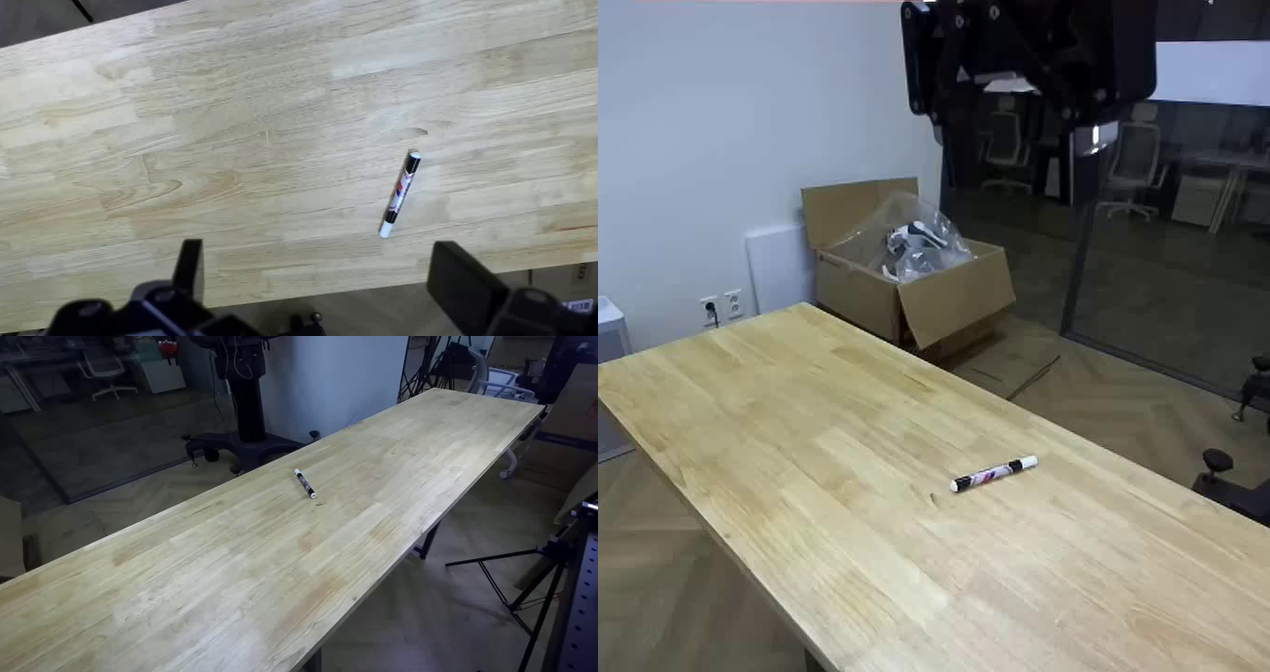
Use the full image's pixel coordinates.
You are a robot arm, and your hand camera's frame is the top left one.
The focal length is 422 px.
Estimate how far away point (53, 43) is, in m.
0.583
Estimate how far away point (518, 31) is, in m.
0.530
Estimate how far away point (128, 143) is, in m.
0.648
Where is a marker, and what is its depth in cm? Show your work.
Pixel: (399, 193)
Endpoints: (381, 237), (416, 151)
Apparent span = √((416 − 381)² + (237 − 151)²) = 93 px
Physical span ≈ 15.0 cm
Distance from the camera = focal length × physical span ÷ apparent span = 422 × 15.0 ÷ 93 = 68.1 cm
